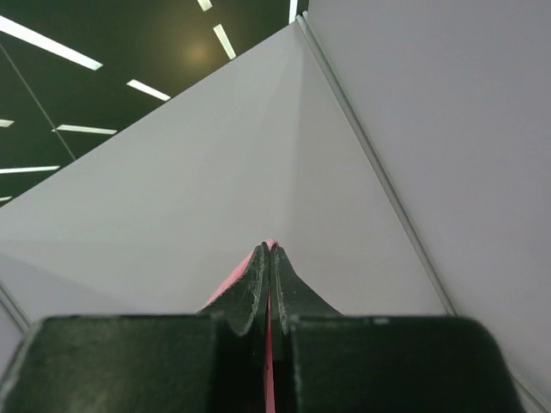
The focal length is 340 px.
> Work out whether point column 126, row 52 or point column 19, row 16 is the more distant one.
Point column 126, row 52, it's more distant.
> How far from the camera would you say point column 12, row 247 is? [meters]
Close to 1.01 metres.
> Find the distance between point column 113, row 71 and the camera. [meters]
I'd estimate 2.97 metres.
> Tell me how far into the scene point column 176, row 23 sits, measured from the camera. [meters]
I'd say 2.88 metres.
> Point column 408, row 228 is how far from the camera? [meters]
0.95 metres or so.
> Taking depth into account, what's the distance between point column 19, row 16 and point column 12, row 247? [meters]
I get 2.00 metres.
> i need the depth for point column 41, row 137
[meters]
The depth is 3.08 metres.
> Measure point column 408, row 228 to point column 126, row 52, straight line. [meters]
2.89 metres or so.
